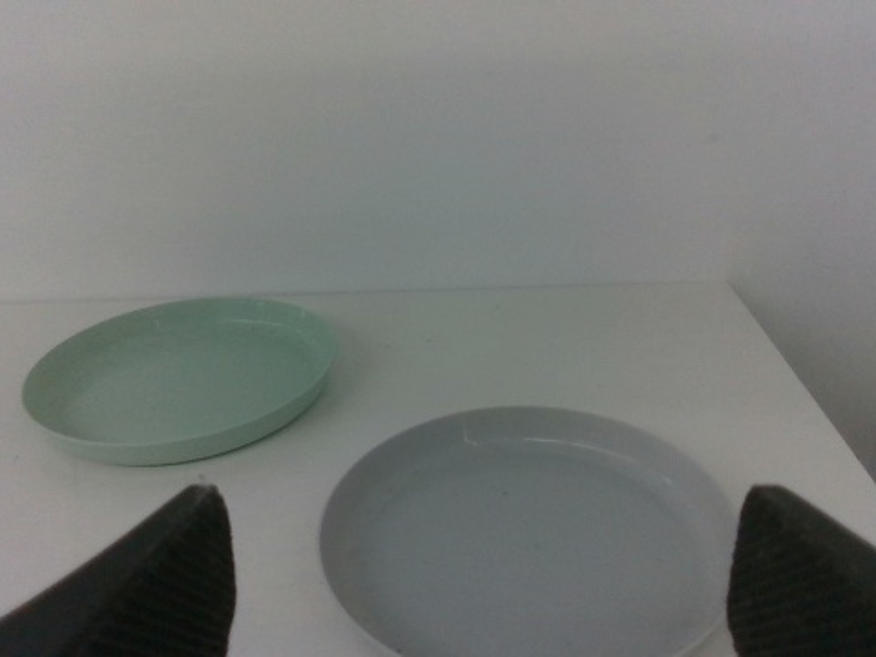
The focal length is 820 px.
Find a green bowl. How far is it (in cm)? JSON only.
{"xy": [183, 380], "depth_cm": 53.7}
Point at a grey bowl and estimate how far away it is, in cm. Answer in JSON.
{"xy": [528, 530], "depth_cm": 39.0}
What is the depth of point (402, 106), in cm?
59.2
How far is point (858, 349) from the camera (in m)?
0.676
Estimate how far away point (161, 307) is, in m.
0.593
